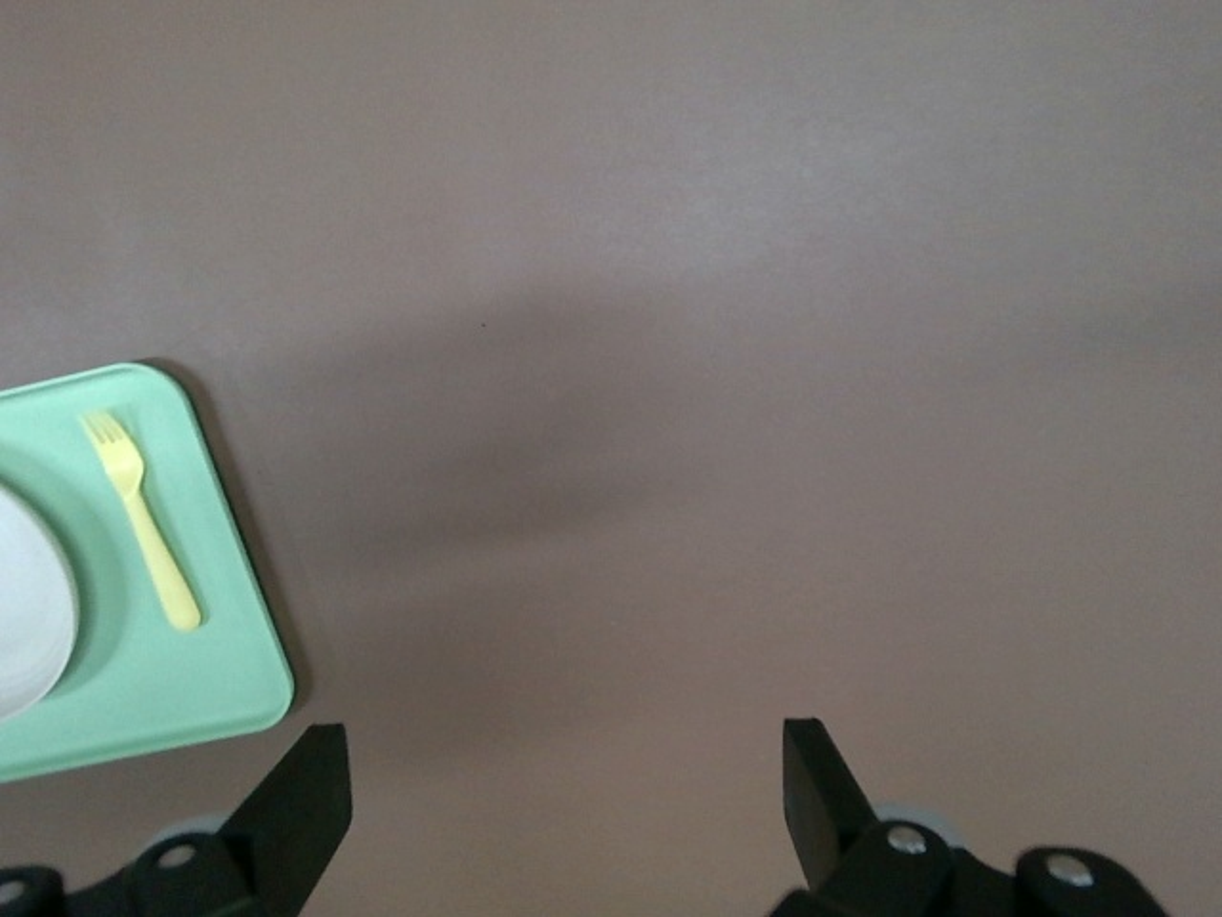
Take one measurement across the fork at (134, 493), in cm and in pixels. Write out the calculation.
Real span ≈ 15.5 cm
Edges: (101, 414), (193, 630)
Span in the image = sqrt((193 - 101)^2 + (630 - 414)^2) = 235 px
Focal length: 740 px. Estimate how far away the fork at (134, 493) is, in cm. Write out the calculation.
Depth = focal length * real span / span in the image = 740 * 15.5 / 235 = 48.8 cm
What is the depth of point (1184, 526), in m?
0.478
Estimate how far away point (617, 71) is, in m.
0.415
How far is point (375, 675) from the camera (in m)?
0.519
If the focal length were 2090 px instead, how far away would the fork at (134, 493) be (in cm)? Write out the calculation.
Depth = focal length * real span / span in the image = 2090 * 15.5 / 235 = 137.9 cm
